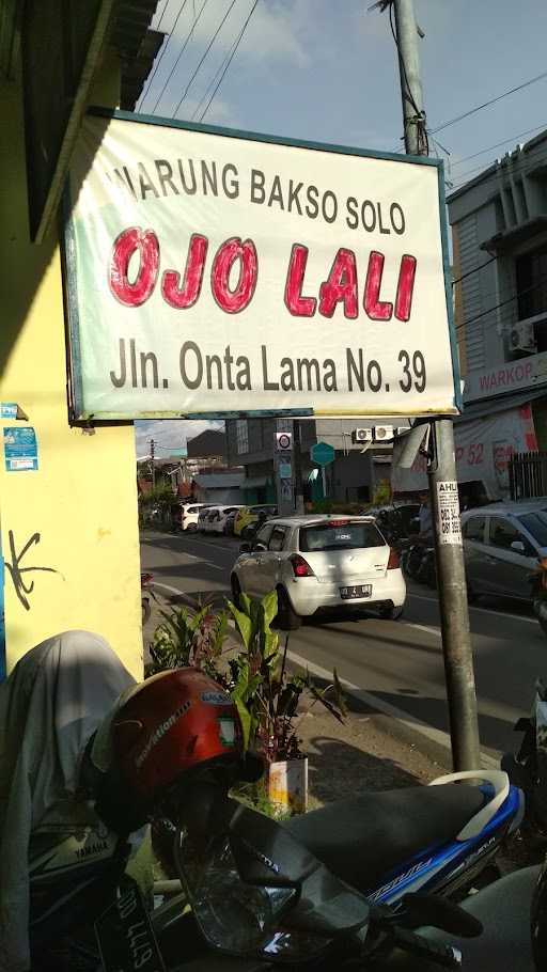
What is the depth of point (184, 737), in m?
1.710
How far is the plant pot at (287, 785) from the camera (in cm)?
401.6
